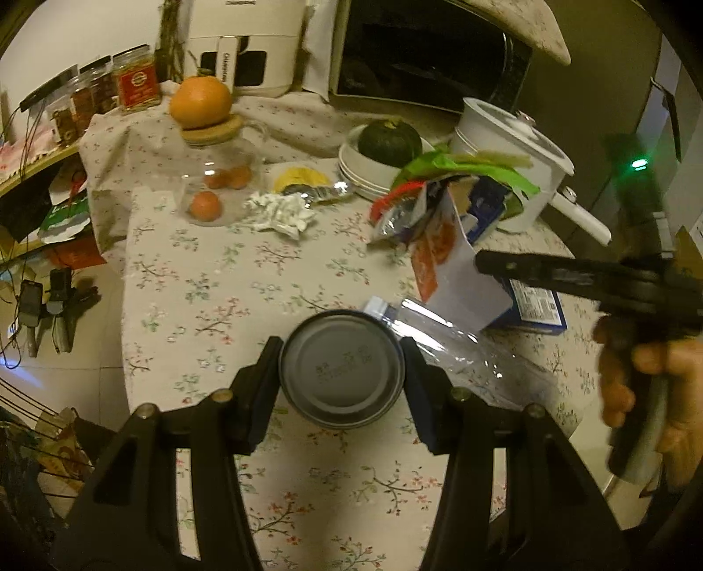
sensor-to-point (294, 72) distance: 45.2 centimeters
sensor-to-point (468, 175) distance: 24.9 centimeters
sensor-to-point (377, 399) distance: 9.7 centimeters
sensor-to-point (277, 164) distance: 44.6 centimeters
